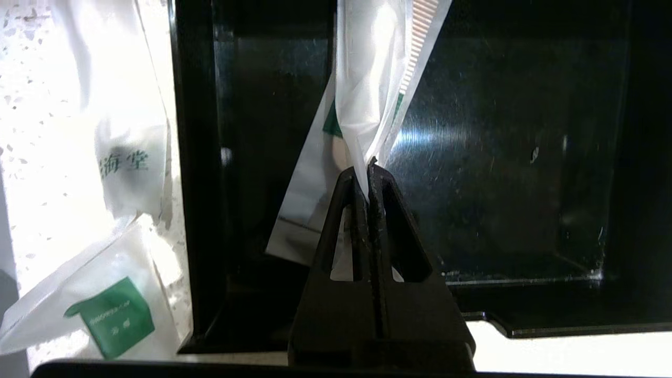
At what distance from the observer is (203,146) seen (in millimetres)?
137

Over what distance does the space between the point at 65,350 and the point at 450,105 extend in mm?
227

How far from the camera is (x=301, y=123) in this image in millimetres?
157

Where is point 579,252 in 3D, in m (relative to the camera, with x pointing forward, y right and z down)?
(0.173, 0.124, 0.031)

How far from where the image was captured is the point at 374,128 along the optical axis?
0.410 feet

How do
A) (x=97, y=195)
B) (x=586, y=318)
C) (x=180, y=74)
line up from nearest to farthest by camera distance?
(x=180, y=74) < (x=586, y=318) < (x=97, y=195)

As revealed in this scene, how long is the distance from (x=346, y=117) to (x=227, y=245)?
3.35 inches

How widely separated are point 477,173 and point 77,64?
192mm

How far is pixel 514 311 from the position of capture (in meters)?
0.149

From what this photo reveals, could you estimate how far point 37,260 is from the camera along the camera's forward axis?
0.548 feet

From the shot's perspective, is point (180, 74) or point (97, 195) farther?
point (97, 195)

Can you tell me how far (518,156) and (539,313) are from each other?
0.072m

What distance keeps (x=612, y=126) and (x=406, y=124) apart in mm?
101

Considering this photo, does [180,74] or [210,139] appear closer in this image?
[180,74]

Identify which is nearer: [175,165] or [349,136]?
[349,136]

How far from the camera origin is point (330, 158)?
0.156 meters

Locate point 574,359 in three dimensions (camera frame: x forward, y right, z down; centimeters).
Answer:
(19.1, 13.5, 9.5)

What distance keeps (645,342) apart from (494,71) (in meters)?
0.179

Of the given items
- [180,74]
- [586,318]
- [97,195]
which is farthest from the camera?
[97,195]

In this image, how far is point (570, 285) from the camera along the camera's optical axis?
0.173m

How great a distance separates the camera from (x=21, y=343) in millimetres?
130

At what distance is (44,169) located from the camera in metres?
0.163

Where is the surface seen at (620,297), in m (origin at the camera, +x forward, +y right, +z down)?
(0.161, 0.136, 0.050)
